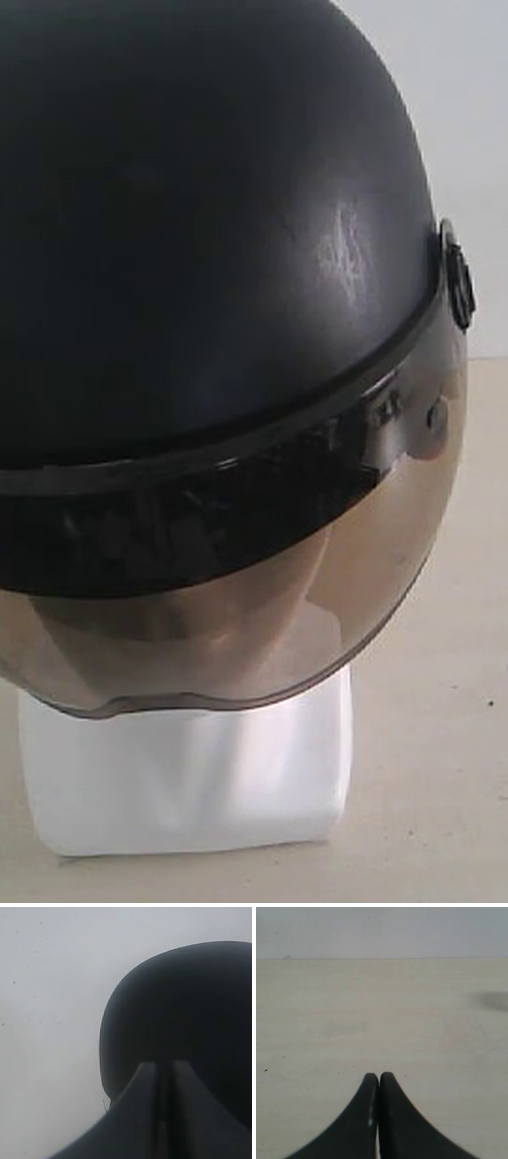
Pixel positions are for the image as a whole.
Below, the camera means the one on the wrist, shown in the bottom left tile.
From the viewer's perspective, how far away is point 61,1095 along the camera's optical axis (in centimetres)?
68.3

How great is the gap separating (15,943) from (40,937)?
38 mm

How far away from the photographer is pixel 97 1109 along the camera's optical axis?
2.359 feet

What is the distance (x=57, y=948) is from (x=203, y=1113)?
0.564 meters

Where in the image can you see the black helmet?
(231, 1019)

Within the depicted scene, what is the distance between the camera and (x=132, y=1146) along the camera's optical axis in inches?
2.77

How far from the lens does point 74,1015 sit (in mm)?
653

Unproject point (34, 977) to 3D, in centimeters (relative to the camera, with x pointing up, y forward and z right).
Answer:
(8.8, 61.0, -14.2)

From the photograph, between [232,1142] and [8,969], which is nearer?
[232,1142]

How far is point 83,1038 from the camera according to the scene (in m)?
0.671

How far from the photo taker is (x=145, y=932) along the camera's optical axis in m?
0.667

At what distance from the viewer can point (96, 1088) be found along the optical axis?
708 mm

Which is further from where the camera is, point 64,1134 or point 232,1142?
point 64,1134

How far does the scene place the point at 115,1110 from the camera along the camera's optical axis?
87 millimetres

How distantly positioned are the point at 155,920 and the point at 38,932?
0.670 ft

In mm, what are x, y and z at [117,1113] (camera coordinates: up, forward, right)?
(-17, 85, -2)

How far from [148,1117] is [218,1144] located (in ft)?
0.059
